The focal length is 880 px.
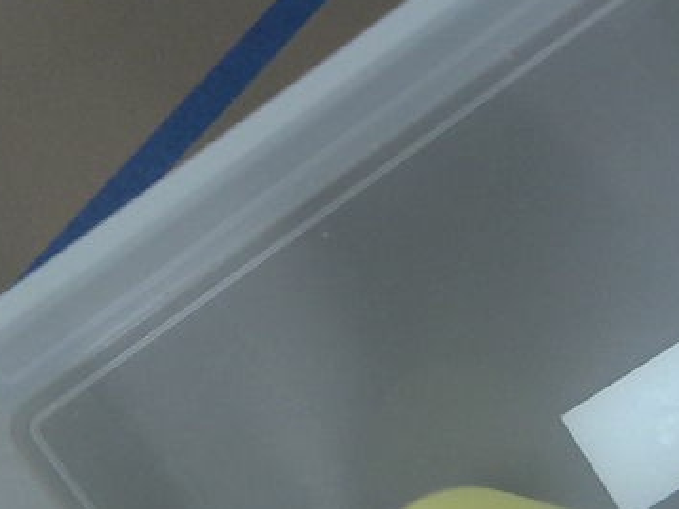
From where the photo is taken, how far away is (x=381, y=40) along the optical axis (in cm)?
14.2

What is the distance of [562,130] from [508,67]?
0.02m

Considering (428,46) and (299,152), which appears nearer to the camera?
(428,46)

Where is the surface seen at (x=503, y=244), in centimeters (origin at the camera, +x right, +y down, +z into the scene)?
(4.5, -0.3, 24.2)

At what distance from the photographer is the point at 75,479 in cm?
24.5

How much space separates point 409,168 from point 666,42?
0.08 m

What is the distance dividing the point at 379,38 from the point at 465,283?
0.370 ft

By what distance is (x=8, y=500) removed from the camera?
246mm

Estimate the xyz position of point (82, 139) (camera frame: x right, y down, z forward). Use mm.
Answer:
(-70, -32, 244)

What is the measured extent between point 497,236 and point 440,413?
0.05m

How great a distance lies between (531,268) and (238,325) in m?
0.08

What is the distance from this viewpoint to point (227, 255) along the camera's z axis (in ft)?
0.79

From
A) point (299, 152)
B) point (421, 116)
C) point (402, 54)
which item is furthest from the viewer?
point (421, 116)

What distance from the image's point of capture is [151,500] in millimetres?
245

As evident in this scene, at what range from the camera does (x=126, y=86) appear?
243 millimetres

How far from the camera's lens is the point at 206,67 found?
9.58 inches

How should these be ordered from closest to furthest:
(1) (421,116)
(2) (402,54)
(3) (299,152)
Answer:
1. (2) (402,54)
2. (3) (299,152)
3. (1) (421,116)

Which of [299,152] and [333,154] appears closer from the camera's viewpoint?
[299,152]

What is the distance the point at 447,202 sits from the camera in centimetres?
24.2

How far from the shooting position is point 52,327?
0.611 feet

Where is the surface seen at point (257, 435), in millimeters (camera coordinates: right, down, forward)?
(-23, 51, 244)

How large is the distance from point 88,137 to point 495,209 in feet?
0.37

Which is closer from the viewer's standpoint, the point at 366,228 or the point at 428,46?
the point at 428,46
